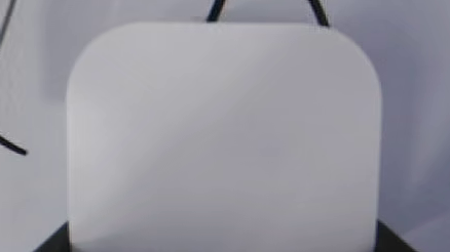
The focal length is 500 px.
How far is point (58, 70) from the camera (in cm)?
12.4
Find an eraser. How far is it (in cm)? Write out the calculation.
Location: (223, 175)
Edge pixels: (69, 216), (376, 216)
Size in the image = 376 - 69 = 307 px
Actual size ≈ 6.1 cm
Depth = focal length · actual size / size in the image = 500 · 6.1 / 307 = 9.9 cm
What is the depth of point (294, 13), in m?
0.119
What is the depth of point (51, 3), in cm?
12.0
